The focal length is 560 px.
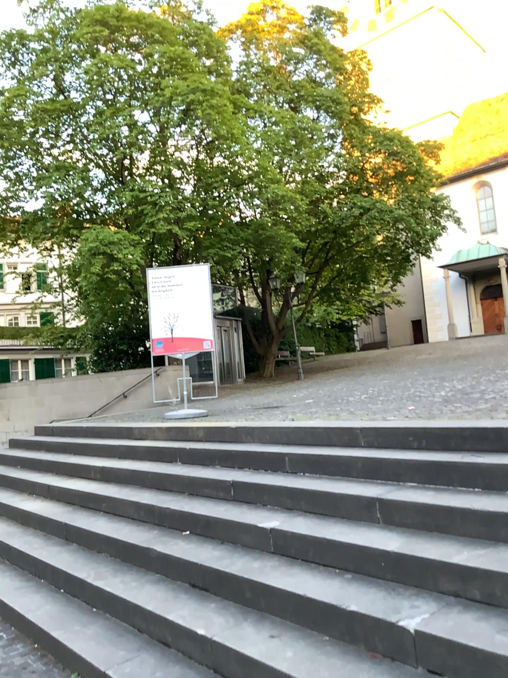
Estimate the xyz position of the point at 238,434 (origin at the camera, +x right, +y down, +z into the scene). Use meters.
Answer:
(-0.12, 0.86, 4.73)

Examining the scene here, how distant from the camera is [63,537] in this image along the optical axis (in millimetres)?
4398

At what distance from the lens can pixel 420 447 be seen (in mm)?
3459

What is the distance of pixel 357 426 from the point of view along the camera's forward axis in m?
3.89

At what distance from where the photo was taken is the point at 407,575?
253 cm

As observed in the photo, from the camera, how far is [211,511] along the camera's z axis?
148 inches

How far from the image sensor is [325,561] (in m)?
2.88

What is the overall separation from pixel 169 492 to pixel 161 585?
111 centimetres

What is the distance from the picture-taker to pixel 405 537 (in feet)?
8.89

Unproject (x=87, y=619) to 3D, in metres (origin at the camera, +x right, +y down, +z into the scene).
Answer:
(-0.97, 1.69, 3.29)

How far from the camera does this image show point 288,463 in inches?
158

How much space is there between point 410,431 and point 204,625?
1.71m

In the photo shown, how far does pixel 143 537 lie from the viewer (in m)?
3.89

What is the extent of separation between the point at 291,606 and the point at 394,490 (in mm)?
902

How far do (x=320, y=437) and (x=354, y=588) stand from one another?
1.62m

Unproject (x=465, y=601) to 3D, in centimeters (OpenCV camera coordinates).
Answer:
(87, 110, 229)
